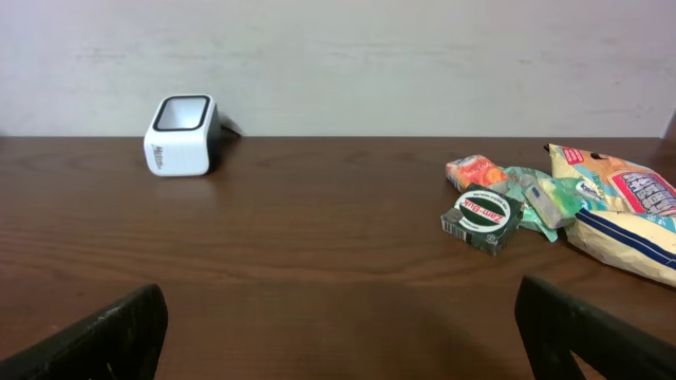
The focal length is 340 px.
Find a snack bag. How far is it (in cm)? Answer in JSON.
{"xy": [472, 169], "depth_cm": 43.8}
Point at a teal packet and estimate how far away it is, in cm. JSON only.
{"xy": [522, 175], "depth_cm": 42.8}
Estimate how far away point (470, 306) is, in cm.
29.5
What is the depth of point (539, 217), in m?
0.383
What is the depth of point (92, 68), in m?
0.572
